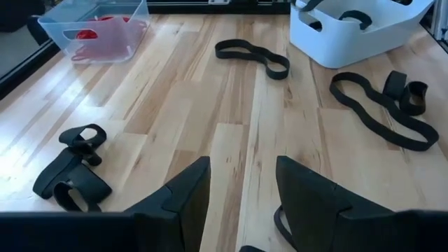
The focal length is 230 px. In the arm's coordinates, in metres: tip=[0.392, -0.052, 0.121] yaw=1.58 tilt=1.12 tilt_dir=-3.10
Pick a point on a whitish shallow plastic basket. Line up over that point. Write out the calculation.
Whitish shallow plastic basket: at (339, 45)
Going straight down, the gripper lands at: (246, 248)
Gap right in the picture ≈ 0.155 m
Gap up in the picture ≈ 0.258 m
Picture right, in the arm's axes = (cos(yaw), sin(yaw)) = (cos(1.58), sin(1.58)) = (-0.009, 1.000)
Picture up, in the arm's axes = (-sin(yaw), cos(yaw)) = (-1.000, -0.009)
Move = gap right × picture right + gap up × picture up = 0.155 × (-0.009, 1.000) + 0.258 × (-1.000, -0.009) = (-0.259, 0.153) m
Target = tip + move = (0.392, -0.052) + (-0.259, 0.153) = (0.133, 0.101) m
Length of the move = √((-0.259)² + 0.153²) = 0.301 m
Already lined up (within 0.02 m)? 0.301 ≥ 0.02, so no
